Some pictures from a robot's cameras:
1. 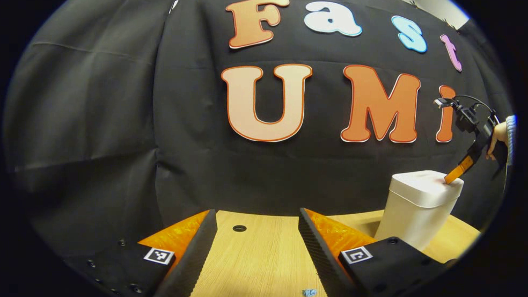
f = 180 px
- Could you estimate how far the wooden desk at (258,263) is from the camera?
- Somewhere near 38.7 centimetres.
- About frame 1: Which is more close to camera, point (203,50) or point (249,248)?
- Point (249,248) is nearer.
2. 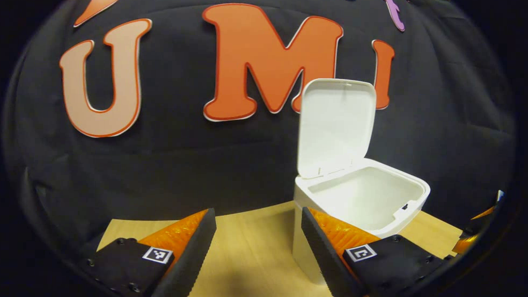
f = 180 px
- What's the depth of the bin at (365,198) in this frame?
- That's 34.9 centimetres.
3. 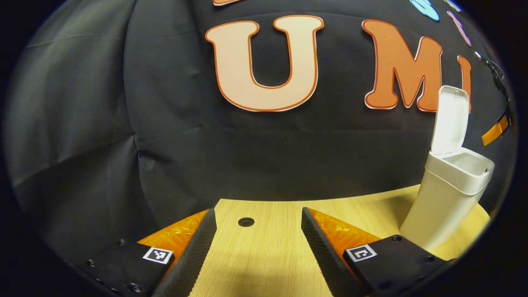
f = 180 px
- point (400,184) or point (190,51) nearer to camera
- That's point (190,51).
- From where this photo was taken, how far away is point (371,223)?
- Close to 46.4 centimetres.
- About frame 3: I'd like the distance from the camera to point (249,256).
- Roughly 42.1 centimetres.
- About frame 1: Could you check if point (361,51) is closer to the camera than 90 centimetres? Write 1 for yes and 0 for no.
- 1
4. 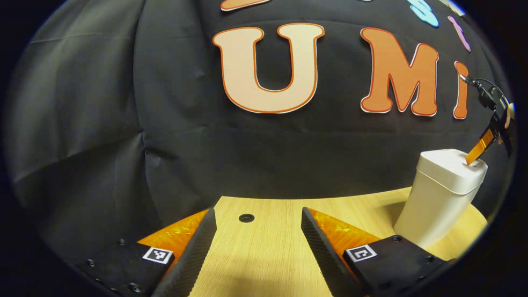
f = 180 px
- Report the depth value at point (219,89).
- I'd estimate 47.9 centimetres.
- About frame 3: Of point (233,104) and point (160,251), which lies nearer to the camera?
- Should be point (160,251).
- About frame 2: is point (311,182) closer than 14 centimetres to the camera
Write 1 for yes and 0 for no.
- 0
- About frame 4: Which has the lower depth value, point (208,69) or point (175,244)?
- Point (175,244) is in front.
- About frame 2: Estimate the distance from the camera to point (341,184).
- I'd estimate 33.6 centimetres.
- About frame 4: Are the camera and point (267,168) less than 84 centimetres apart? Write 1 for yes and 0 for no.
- 1
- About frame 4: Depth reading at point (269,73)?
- It's roughly 43.6 centimetres from the lens.
